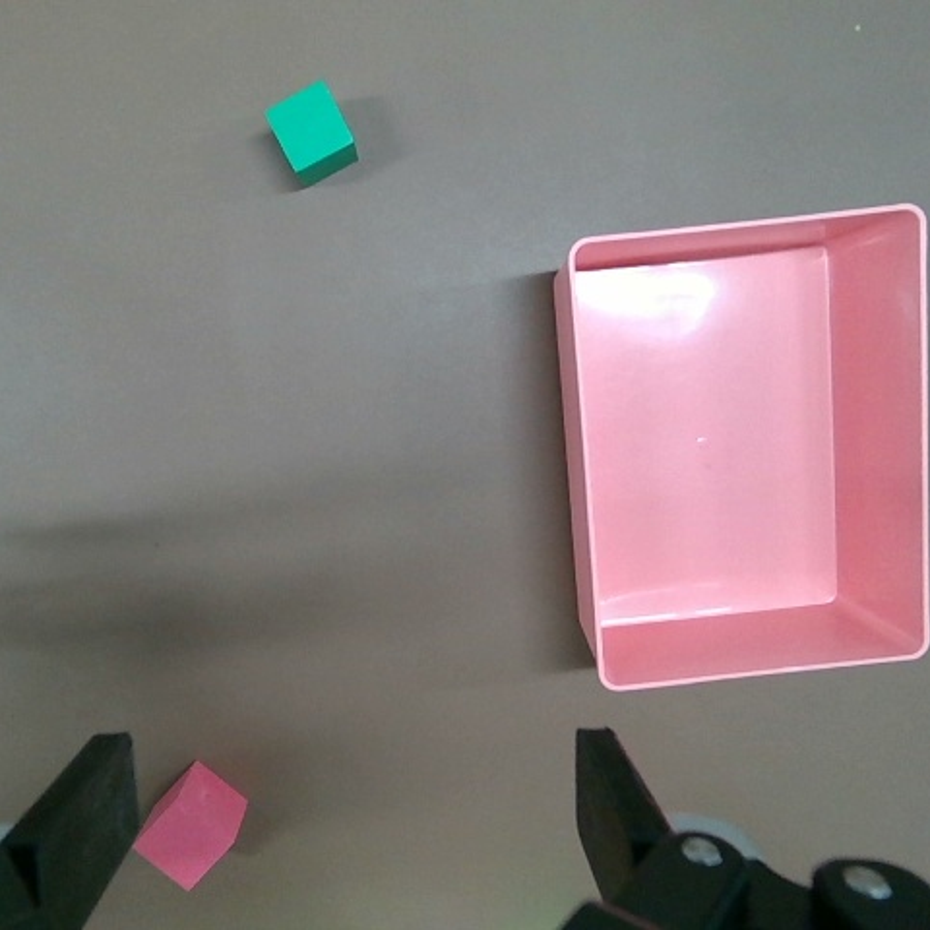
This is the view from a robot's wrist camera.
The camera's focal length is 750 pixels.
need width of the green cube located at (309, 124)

about 48 millimeters

